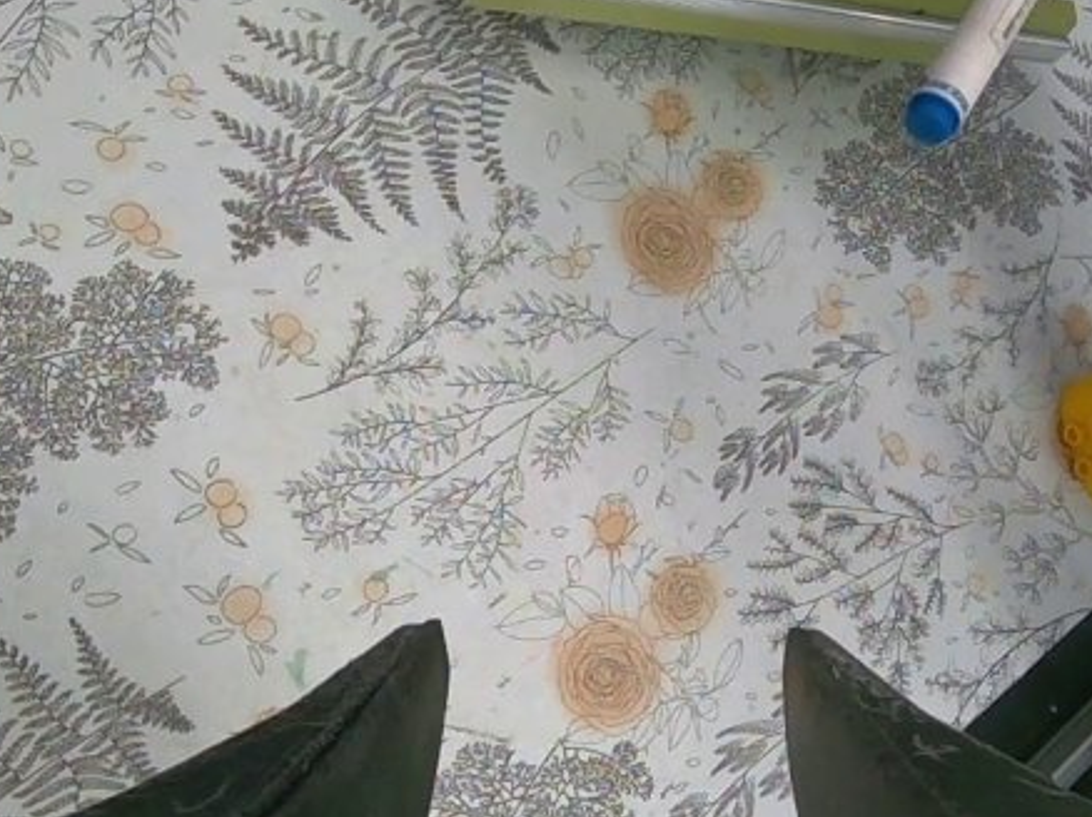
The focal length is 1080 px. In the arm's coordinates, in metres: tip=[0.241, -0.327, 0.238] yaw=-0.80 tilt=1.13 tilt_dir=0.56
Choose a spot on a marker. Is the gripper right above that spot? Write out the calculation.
Marker: pixel (941, 105)
Spot straight below the gripper: (346, 705)
Offset right in the picture ≈ 0.115 m
Offset up in the picture ≈ 0.148 m
Picture right, in the arm's axes = (cos(yaw), sin(yaw)) = (cos(-0.80), sin(-0.80)) = (0.697, -0.717)
Picture up, in the arm's axes = (-sin(yaw), cos(yaw)) = (0.717, 0.697)
Move = offset right · picture right + offset up · picture up = 0.115 · (0.697, -0.717) + 0.148 · (0.717, 0.697) = (0.186, 0.021) m
New position = tip + move = (0.241, -0.327) + (0.186, 0.021) = (0.427, -0.306) m
Distance to move = √(0.186² + 0.021²) = 0.187 m
Lined up (within 0.02 m)? 0.187 ≥ 0.02, so no
